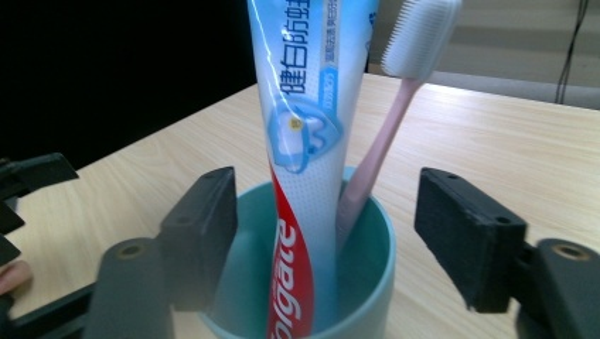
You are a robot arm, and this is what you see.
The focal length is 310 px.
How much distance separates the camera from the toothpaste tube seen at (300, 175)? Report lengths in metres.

Maybe 0.100 meters.

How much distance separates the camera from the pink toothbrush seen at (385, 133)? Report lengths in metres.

Maybe 0.141 meters.

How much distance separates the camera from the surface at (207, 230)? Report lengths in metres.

Maybe 0.074 meters.

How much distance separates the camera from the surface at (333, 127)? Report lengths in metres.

Maybe 0.099 meters.

